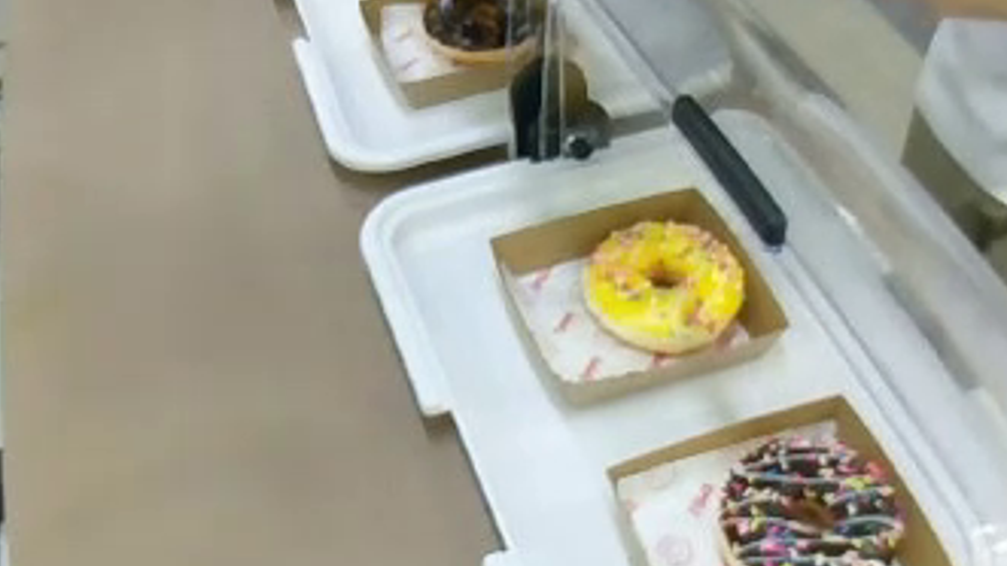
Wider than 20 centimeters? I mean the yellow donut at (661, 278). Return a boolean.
false
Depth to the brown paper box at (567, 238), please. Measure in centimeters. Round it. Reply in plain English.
From the lens, the brown paper box at (567, 238) is about 68 centimeters away.
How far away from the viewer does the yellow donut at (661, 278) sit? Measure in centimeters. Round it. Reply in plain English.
The z-distance from the camera to the yellow donut at (661, 278) is 65 centimeters.
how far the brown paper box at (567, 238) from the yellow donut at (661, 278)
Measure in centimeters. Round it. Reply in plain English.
In the real scene, the brown paper box at (567, 238) and the yellow donut at (661, 278) are separated by 7 centimeters, point to point.
